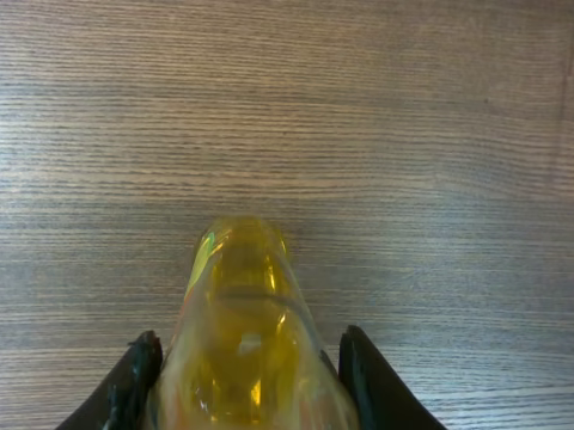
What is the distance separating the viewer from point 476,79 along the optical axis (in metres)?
0.23

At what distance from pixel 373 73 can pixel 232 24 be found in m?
0.08

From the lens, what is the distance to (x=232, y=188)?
209 millimetres

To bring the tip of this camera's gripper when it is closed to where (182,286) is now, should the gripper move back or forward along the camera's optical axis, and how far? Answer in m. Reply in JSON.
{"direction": "forward", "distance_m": 0.113}

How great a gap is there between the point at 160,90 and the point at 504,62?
0.642 feet

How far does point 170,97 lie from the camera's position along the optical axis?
0.20 metres

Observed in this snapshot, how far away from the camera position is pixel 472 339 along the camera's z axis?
0.795ft

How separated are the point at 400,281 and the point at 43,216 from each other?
0.653 feet

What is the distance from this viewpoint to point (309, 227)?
0.22 meters

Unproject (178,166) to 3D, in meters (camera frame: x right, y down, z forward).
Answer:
(-0.058, -0.026, 0.203)

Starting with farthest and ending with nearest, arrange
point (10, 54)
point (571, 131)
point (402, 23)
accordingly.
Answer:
point (571, 131) → point (402, 23) → point (10, 54)

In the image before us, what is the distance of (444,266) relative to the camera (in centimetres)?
23.5

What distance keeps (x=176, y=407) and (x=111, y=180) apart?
16.0 centimetres

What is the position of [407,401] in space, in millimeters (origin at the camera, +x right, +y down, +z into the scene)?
(19, 30, 64)

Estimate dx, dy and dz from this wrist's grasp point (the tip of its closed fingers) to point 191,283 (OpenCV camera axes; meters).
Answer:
(-0.042, 0.002, 0.104)

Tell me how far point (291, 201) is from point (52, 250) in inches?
5.09

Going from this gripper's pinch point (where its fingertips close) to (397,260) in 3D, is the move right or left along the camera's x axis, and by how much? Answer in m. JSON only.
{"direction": "right", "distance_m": 0.071}

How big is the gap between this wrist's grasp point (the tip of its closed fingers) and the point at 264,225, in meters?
0.12

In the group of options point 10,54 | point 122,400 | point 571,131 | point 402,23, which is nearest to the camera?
point 122,400

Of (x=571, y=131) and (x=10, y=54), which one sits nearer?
(x=10, y=54)

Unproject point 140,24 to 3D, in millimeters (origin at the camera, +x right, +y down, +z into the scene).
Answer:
(-76, -99, 195)

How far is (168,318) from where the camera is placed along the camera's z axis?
0.682ft

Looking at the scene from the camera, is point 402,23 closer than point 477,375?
Yes

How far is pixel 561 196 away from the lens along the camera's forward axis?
245 millimetres

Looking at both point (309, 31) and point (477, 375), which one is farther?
point (477, 375)

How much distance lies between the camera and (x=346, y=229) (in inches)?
8.74

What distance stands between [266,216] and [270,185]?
1.7 centimetres
